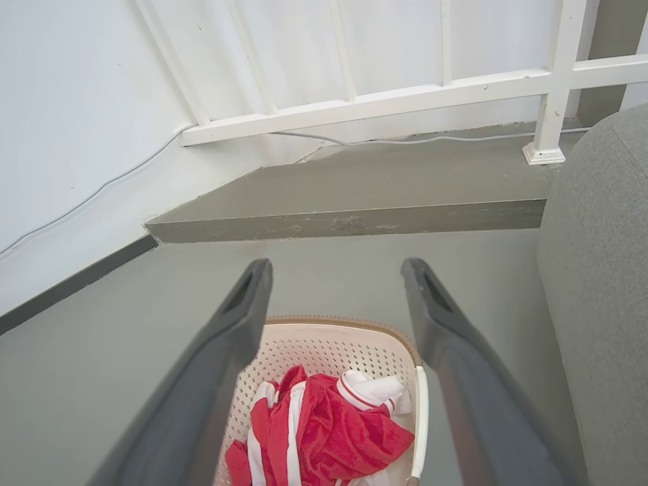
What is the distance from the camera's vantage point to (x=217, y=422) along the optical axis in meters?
0.067

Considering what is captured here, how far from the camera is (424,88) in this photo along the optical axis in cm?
66.5

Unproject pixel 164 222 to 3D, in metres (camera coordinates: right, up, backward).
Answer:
(-0.441, 0.057, -0.916)

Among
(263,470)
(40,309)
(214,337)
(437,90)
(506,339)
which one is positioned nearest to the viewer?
(214,337)

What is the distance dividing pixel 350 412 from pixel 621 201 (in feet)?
1.223

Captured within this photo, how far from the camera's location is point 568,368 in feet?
1.165

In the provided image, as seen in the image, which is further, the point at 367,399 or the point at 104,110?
the point at 104,110

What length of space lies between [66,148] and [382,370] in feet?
2.758

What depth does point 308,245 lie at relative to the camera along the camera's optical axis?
80.0 centimetres

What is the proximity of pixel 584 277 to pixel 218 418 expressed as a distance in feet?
1.228

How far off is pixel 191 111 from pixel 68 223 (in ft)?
1.402

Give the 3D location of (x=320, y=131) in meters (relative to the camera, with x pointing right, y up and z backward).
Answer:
(-0.009, 0.332, -0.976)

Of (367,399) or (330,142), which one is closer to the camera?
(367,399)

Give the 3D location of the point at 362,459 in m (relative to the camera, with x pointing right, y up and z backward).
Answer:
(0.047, -0.258, -0.390)

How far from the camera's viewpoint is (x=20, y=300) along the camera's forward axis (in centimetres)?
86.4

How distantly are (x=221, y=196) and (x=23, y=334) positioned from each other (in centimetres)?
62.6

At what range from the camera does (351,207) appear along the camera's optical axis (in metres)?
0.748

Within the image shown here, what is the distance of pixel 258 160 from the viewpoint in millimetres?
1012

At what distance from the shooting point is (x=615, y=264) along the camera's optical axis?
0.271 meters

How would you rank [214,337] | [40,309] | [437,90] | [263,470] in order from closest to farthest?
[214,337] < [263,470] < [437,90] < [40,309]

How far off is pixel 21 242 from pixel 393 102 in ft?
3.117

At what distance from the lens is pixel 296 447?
37.7 centimetres
